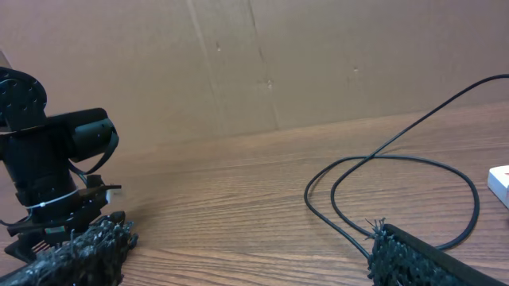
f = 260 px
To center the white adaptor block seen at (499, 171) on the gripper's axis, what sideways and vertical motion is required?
To line the gripper up with the white adaptor block seen at (499, 171) in its own frame, it should move 285 millimeters right and 84 millimeters down.
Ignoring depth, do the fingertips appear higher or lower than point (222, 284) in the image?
In the image, the fingertips appear higher than point (222, 284).
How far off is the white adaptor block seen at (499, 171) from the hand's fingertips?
Around 350 millimeters to the white adaptor block seen at (499, 171).
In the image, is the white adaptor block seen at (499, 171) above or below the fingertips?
The white adaptor block seen at (499, 171) appears above the fingertips in the image.
